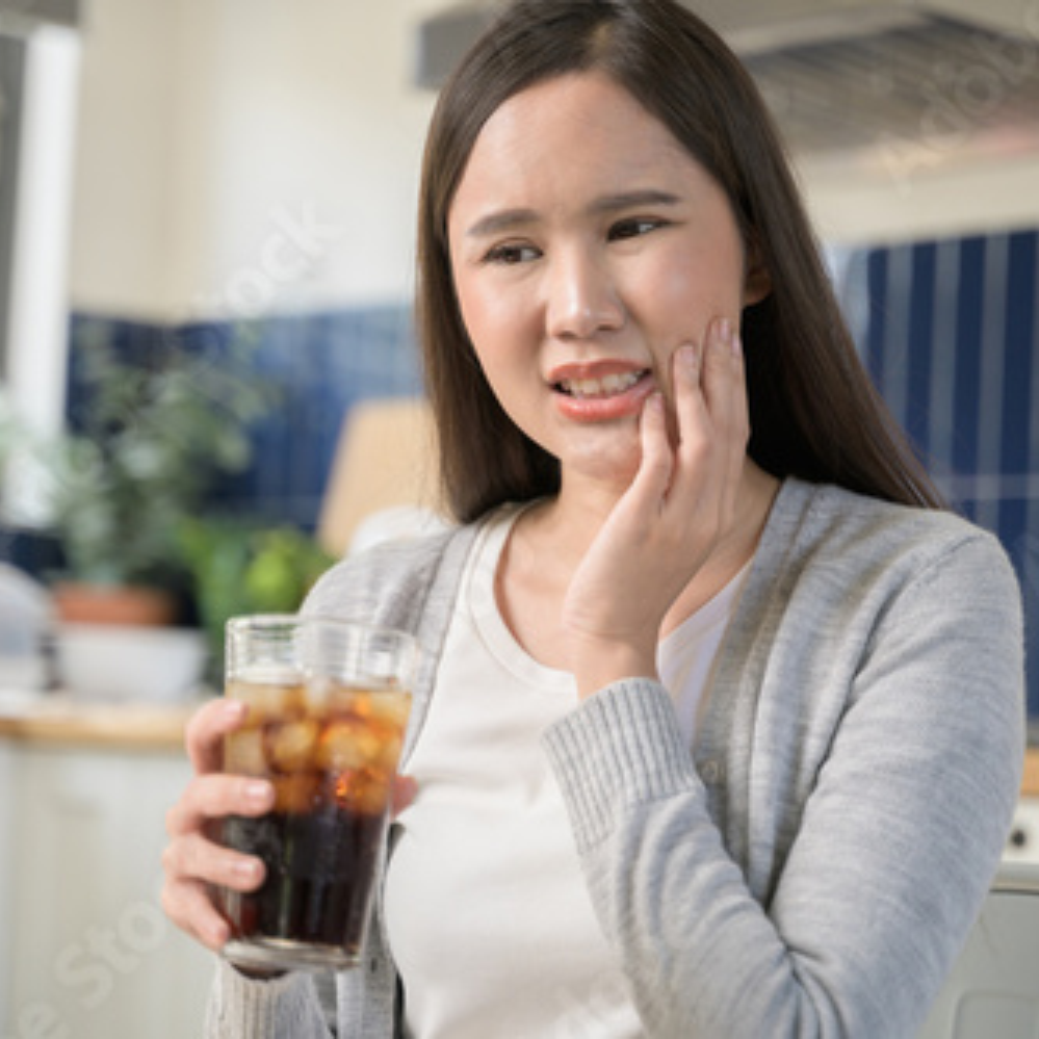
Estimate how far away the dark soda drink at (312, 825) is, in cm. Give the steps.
Endpoints: (323, 681), (274, 972)
True size ≈ 11.1 cm
Apparent size = √((323 - 274)² + (972 - 681)²) = 295 px
Focal length ≈ 2030 px
Depth = focal length × true size / apparent size = 2030 × 11.1 / 295 = 76.4 cm
